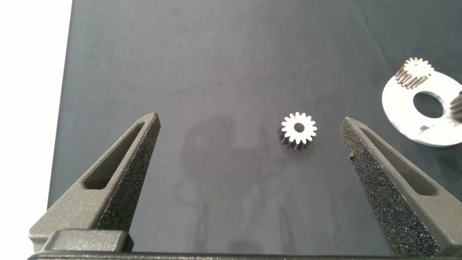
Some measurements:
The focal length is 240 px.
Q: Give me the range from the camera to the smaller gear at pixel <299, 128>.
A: The z-distance from the camera to the smaller gear at pixel <299, 128> is 34.7 centimetres.
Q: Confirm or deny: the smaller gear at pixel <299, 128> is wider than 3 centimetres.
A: yes
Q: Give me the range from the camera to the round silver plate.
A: The estimated depth of the round silver plate from the camera is 35.0 centimetres.
